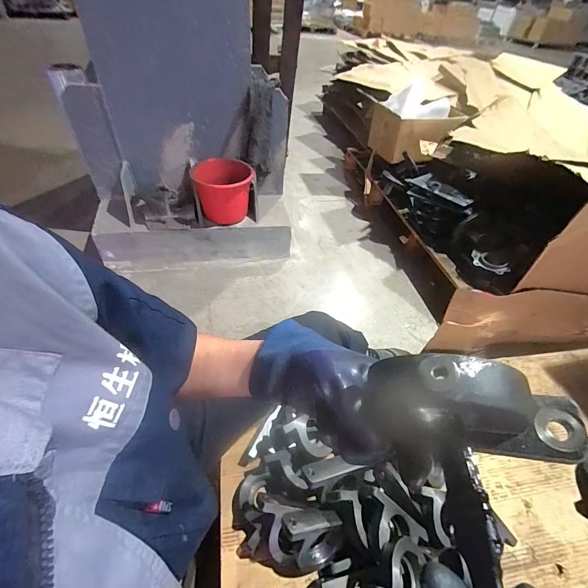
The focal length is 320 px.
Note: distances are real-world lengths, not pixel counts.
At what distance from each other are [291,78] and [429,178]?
0.825 m

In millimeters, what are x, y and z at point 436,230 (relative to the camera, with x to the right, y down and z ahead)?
(569, -255, 1263)

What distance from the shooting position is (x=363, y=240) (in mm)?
1500

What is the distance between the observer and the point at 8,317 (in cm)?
15.1

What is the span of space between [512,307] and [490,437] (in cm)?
78.6

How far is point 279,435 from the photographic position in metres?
0.665

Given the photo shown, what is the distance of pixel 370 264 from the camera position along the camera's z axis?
1384 millimetres

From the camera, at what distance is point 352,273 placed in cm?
133.4

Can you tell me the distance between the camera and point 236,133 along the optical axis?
1143 mm

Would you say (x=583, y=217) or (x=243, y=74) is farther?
(x=243, y=74)

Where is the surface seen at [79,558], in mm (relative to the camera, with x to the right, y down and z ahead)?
(-107, 132, 158)

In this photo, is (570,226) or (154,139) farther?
(154,139)

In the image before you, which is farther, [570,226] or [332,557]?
[570,226]

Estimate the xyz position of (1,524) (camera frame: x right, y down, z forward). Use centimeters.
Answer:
(-10.9, 8.6, 11.8)

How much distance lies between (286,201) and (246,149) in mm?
520

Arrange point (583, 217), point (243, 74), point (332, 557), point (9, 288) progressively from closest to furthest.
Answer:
1. point (9, 288)
2. point (332, 557)
3. point (583, 217)
4. point (243, 74)

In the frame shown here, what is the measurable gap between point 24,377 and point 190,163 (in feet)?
3.881

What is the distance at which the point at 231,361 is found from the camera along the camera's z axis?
32.6 centimetres

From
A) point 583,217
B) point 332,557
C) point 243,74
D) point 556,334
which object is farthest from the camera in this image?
point 243,74

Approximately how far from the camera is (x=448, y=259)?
1.210m

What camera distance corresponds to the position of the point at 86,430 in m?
0.182

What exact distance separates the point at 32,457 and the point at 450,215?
1.331 m

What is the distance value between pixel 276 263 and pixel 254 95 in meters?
0.618
